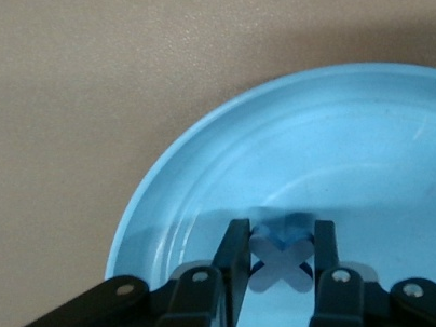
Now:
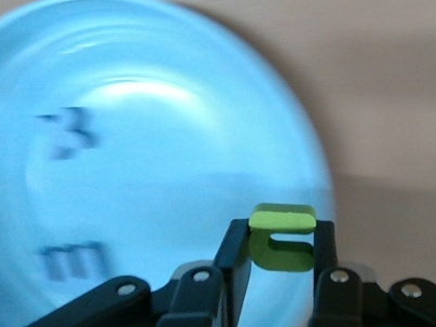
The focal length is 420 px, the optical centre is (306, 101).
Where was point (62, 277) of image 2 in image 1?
out of view
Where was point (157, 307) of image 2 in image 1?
on the gripper
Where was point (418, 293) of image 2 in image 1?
on the gripper
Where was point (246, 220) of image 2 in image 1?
on the gripper
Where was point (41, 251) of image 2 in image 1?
out of view
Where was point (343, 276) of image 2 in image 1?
on the gripper
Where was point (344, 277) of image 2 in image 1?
on the gripper
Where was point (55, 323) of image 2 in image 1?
on the gripper
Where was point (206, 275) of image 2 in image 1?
on the gripper
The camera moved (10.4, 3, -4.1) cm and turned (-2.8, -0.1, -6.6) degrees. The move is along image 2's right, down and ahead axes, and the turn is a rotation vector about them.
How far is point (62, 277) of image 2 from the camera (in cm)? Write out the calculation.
Same point in image 1: out of view, so can't triangulate
Depth by eye ≈ 22.2 cm
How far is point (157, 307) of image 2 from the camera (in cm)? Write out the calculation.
Same point in image 1: it moves with the camera, so can't triangulate
Depth by eye ≈ 11.1 cm
